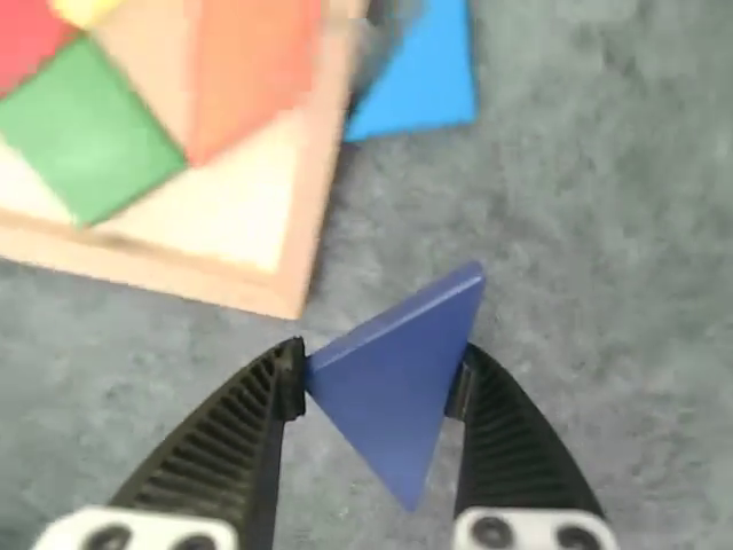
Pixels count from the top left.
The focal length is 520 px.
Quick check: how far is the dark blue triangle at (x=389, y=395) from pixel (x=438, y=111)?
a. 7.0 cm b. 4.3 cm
a. 7.0 cm

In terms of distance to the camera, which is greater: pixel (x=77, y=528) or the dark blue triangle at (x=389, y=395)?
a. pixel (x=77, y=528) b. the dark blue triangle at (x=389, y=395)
b. the dark blue triangle at (x=389, y=395)

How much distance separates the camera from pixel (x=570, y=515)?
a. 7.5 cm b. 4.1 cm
a. 7.5 cm

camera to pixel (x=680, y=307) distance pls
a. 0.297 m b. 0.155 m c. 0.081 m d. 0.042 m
b. 0.155 m

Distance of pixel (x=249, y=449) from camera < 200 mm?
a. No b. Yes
b. Yes

